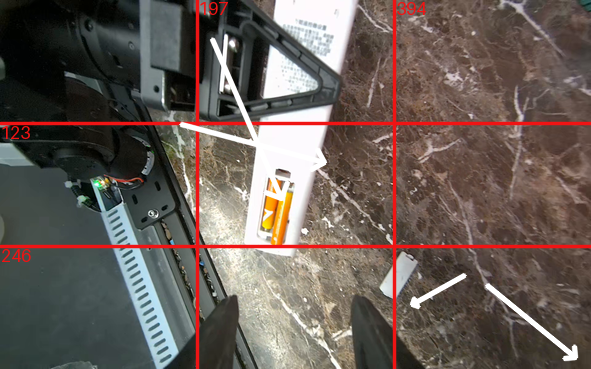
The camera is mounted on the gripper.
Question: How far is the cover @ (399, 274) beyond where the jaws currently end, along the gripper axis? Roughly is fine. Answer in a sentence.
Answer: Projected onto the approach axis, the distance from the fingertips to the cover @ (399, 274) comes to 145 millimeters.

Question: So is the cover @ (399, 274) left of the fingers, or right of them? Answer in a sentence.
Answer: Relative to my fingers, the cover @ (399, 274) is on my right.

